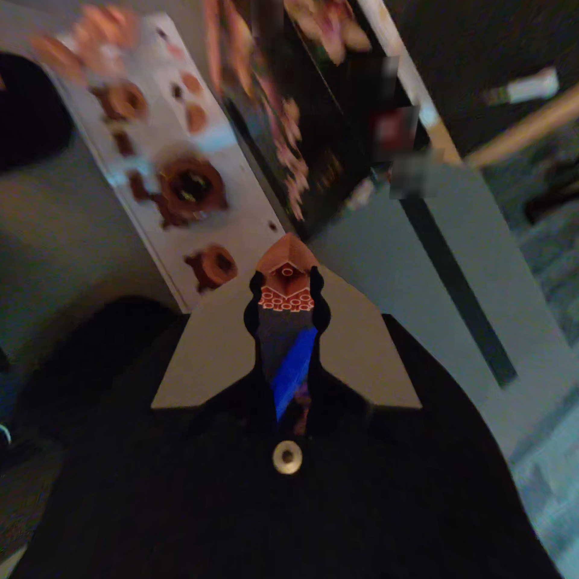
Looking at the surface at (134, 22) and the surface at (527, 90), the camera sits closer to the surface at (527, 90).
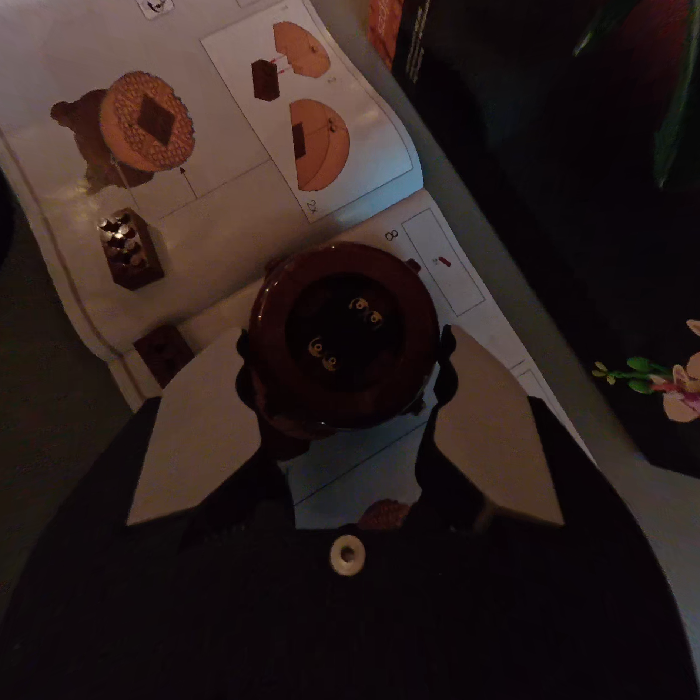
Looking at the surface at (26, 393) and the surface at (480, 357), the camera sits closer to the surface at (480, 357).
